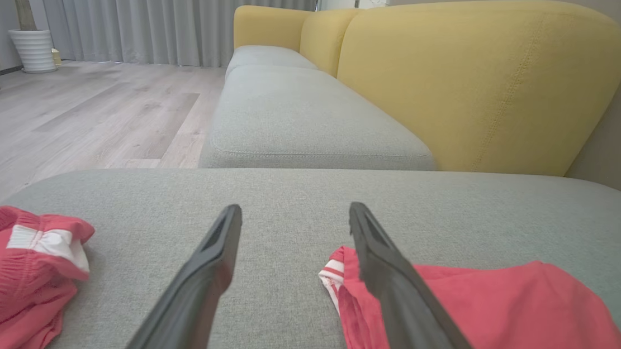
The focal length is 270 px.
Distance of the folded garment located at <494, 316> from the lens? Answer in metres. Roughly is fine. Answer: 0.18m
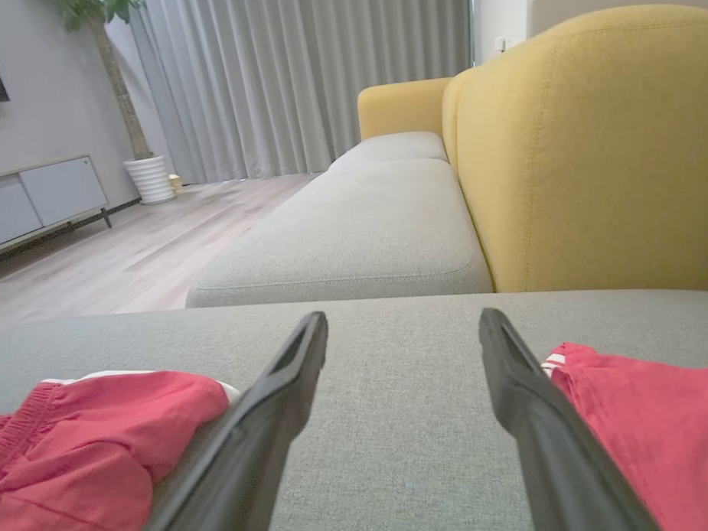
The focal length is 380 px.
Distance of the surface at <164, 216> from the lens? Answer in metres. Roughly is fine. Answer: 2.93m
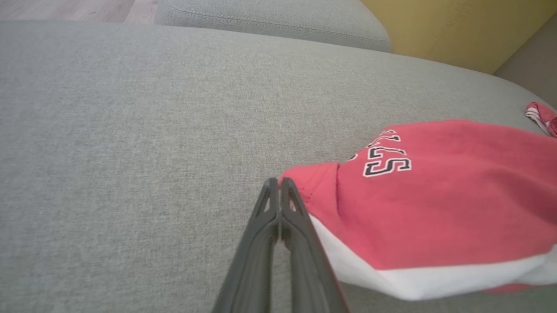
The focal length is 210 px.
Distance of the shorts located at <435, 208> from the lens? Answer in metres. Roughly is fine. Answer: 0.11m
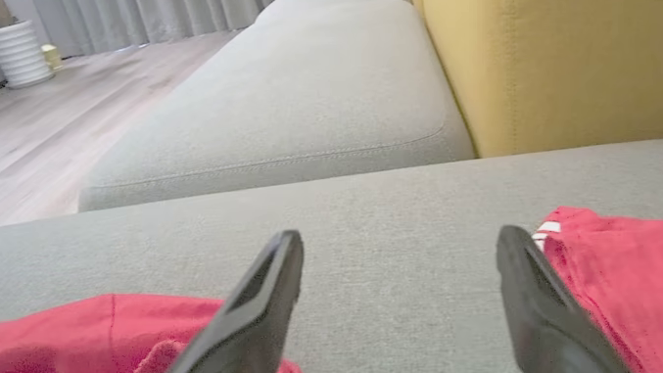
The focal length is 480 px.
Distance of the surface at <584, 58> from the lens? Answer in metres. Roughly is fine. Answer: 0.49m
